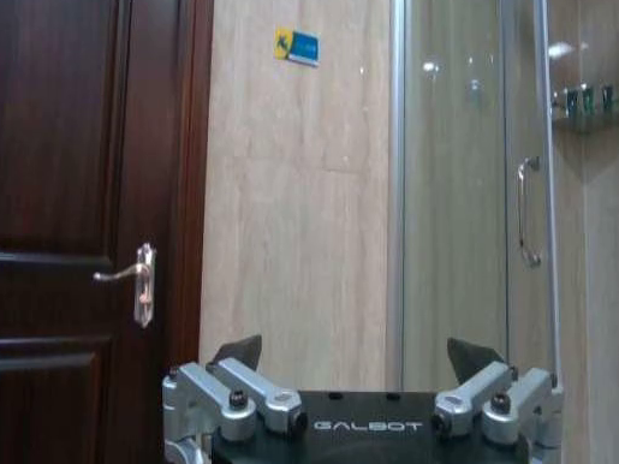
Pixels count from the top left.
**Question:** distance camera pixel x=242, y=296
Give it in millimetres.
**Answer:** Approximately 940 mm.

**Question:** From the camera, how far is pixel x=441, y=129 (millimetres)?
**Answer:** Approximately 980 mm.

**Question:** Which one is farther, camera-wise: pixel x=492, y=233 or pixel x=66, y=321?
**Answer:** Pixel x=66, y=321.

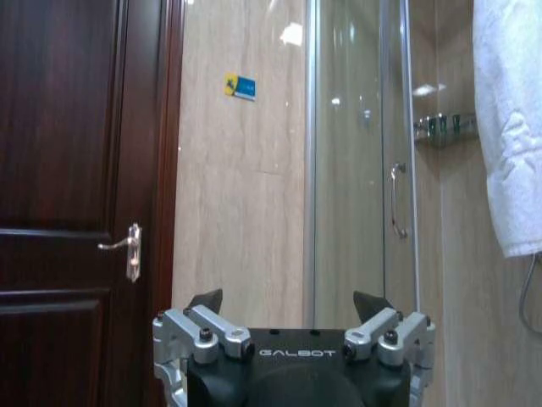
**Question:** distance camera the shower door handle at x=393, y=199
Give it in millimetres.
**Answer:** Approximately 757 mm.

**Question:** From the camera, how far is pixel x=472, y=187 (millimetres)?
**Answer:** Approximately 1356 mm.

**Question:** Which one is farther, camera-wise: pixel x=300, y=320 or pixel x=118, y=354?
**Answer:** Pixel x=300, y=320.

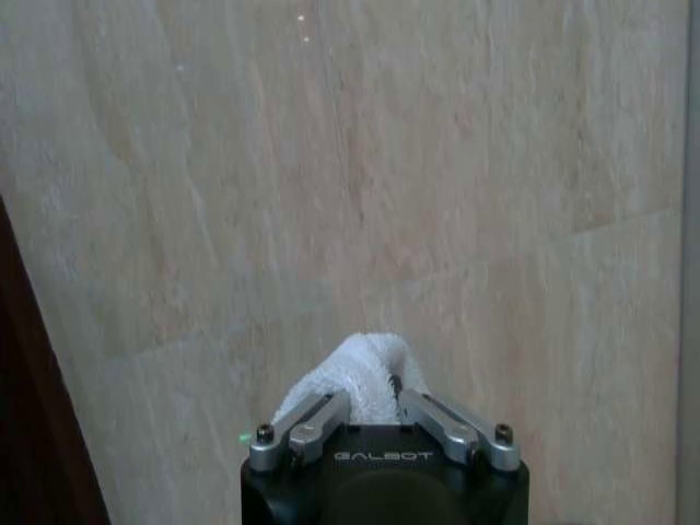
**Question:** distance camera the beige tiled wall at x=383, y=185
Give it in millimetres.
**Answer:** Approximately 243 mm.

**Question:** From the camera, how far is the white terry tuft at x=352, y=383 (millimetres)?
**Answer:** Approximately 166 mm.

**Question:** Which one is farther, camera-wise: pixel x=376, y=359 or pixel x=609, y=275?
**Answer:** Pixel x=609, y=275.

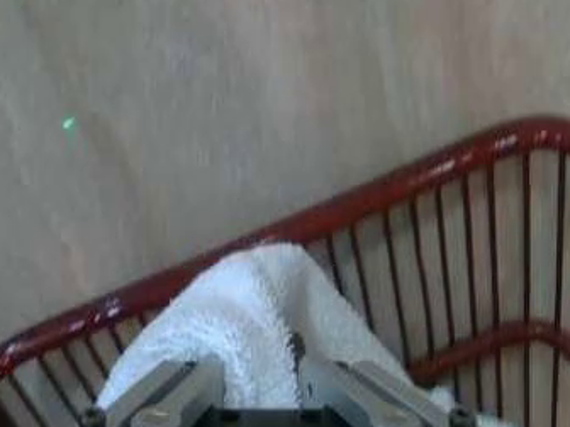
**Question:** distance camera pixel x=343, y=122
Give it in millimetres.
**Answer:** Approximately 331 mm.

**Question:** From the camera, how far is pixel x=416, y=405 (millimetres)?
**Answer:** Approximately 146 mm.

